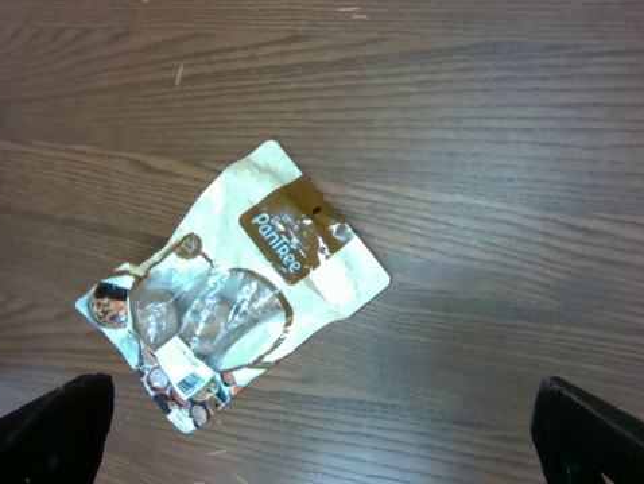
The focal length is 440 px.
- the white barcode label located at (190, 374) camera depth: 367mm.
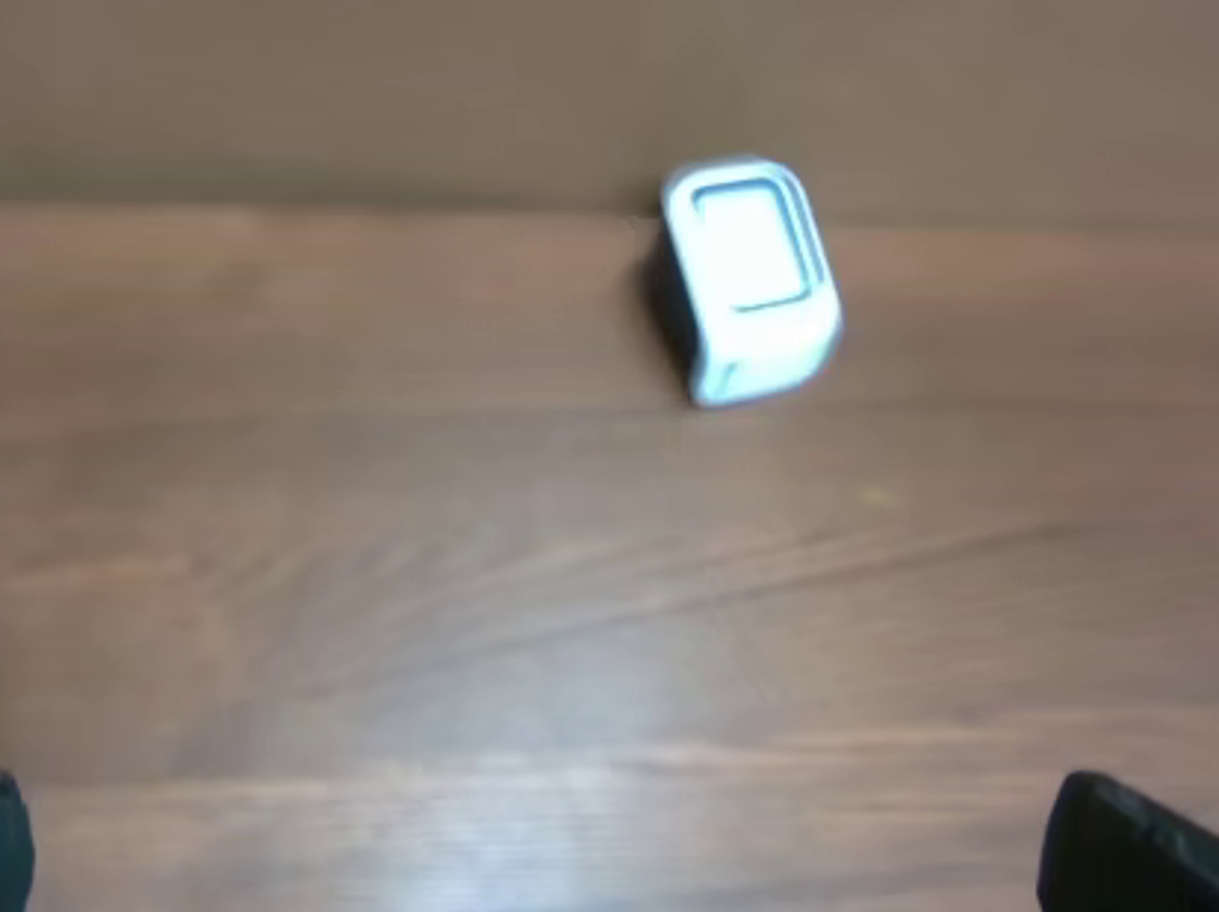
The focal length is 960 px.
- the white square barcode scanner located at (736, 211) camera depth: 584mm.
